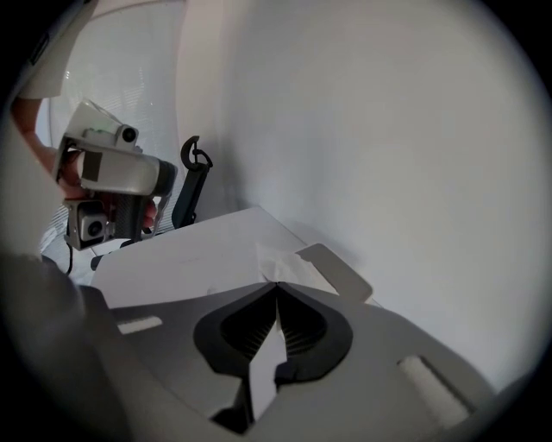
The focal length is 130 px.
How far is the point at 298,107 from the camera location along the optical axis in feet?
0.807

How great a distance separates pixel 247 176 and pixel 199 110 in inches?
31.78

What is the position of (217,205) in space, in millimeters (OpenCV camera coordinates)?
(-545, -123, 1135)

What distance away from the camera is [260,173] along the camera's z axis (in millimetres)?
479

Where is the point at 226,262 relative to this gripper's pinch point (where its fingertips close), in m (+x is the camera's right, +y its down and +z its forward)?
(-0.117, 0.052, 0.192)

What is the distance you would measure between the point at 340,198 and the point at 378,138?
127 millimetres

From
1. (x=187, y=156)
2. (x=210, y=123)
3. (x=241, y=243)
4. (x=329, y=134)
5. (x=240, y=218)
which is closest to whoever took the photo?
(x=329, y=134)

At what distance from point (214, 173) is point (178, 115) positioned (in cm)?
54.8

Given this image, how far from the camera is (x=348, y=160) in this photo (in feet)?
0.669

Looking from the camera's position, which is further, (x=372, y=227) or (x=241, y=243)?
(x=241, y=243)

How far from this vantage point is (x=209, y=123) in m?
0.828

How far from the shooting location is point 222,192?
1.093m

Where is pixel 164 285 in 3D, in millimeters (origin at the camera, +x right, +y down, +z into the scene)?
(-267, 156, 232)

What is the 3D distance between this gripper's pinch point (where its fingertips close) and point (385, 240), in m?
0.210

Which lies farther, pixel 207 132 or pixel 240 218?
pixel 207 132

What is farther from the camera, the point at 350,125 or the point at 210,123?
the point at 210,123

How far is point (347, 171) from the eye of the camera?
21.4 cm

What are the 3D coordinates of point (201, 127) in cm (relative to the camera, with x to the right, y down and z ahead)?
(-59.5, -72.3, 81.6)

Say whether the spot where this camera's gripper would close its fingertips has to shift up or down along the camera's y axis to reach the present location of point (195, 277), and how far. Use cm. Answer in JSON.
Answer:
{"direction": "down", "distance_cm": 8.2}

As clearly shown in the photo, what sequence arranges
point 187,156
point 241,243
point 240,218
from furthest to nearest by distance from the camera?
point 187,156 → point 240,218 → point 241,243

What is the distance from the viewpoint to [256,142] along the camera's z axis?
440 millimetres

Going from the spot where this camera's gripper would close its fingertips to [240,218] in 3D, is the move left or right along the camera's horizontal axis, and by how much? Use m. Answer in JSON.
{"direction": "left", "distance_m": 0.123}

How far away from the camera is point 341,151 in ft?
0.689

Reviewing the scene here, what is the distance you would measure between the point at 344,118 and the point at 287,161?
0.182 meters

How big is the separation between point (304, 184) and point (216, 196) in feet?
3.260

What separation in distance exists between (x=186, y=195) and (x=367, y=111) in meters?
0.823

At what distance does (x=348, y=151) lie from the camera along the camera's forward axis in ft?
0.651
